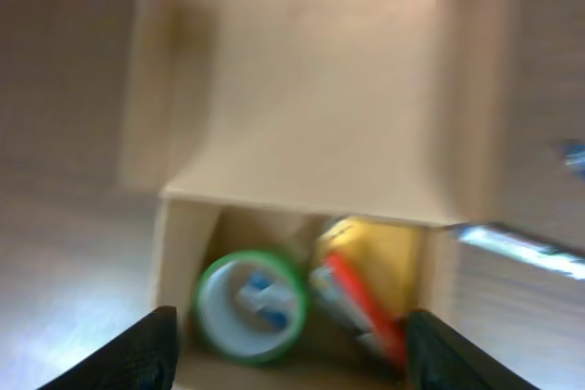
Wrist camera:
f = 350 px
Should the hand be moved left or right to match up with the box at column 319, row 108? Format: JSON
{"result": "right"}
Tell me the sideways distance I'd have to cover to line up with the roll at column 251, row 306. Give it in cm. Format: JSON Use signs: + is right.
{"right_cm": -4.0}
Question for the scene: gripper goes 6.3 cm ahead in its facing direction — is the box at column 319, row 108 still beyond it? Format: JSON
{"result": true}
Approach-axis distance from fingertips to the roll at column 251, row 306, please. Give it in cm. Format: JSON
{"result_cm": 18.0}
